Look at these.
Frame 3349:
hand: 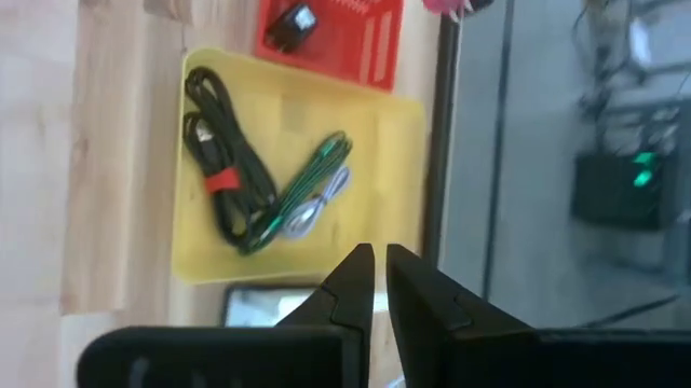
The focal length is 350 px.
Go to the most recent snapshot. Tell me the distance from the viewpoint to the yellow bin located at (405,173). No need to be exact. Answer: roughly 42 centimetres
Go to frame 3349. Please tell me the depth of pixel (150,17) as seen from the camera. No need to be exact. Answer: roughly 30 centimetres
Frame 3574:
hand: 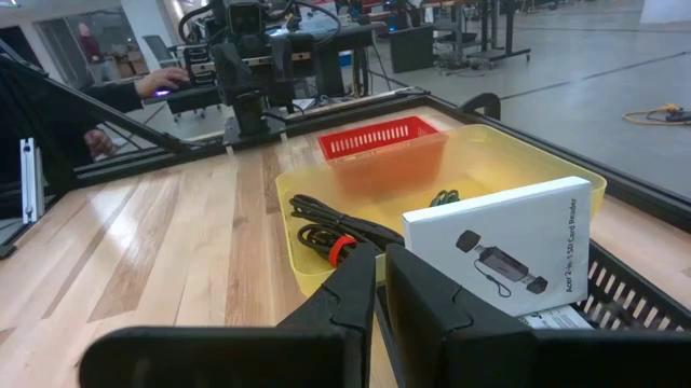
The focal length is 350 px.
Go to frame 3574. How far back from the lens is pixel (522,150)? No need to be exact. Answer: roughly 36 centimetres
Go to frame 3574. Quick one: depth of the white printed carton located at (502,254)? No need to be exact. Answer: roughly 22 centimetres
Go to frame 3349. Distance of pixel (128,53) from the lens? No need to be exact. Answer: roughly 30 centimetres
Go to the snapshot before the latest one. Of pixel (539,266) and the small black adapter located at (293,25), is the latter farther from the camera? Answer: no
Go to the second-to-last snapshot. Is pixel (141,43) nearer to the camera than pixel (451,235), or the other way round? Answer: pixel (141,43)
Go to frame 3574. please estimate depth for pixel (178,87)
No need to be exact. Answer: roughly 102 centimetres
